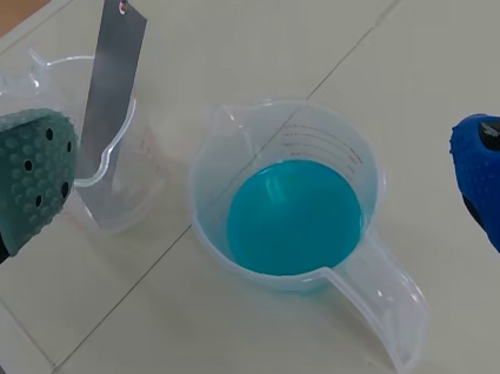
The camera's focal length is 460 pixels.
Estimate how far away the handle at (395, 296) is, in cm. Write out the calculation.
Actual size ~ 2.6 cm
Endpoints: (366, 318), (414, 283)
Size in pixels = sqrt((414 - 366)**2 + (318 - 283)**2) = 59 px
Depth = focal length * actual size / size in pixels = 460 * 2.6 / 59 = 20.3 cm
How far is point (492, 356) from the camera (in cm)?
24.9
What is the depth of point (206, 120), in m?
0.348
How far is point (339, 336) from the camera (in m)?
0.261
